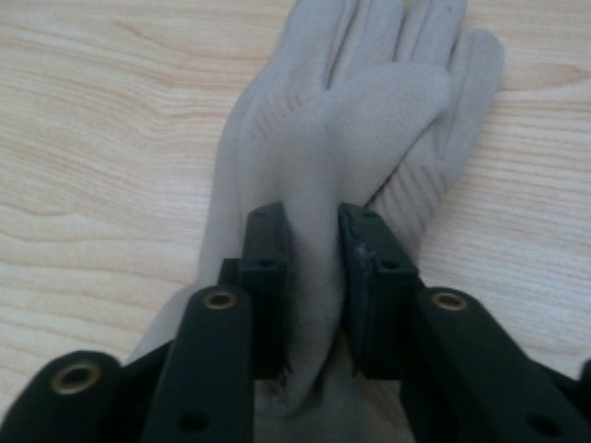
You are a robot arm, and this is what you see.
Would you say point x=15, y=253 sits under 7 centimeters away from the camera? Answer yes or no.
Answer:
no
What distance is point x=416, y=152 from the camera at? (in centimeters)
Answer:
It's roughly 10.4 centimeters from the lens.
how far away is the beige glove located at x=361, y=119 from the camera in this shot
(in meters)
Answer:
The camera is 0.107 meters from the beige glove located at x=361, y=119.
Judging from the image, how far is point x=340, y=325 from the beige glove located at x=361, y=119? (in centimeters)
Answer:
Looks like 5.4 centimeters.
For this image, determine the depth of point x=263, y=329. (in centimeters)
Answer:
It's about 7.5 centimeters away.
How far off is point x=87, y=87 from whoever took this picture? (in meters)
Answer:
Close to 0.162 meters.
